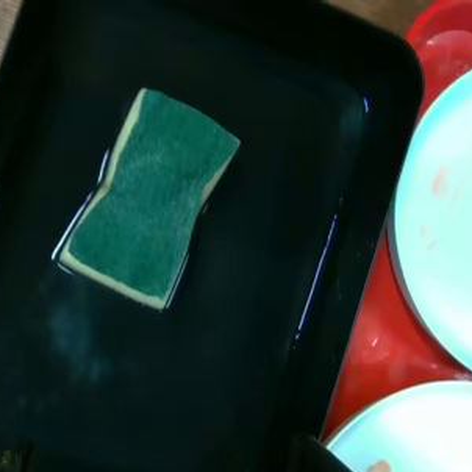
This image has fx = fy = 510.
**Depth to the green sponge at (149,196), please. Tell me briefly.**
Approximately 9.0 in.

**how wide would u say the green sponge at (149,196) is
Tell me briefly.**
Somewhere near 1.8 in.

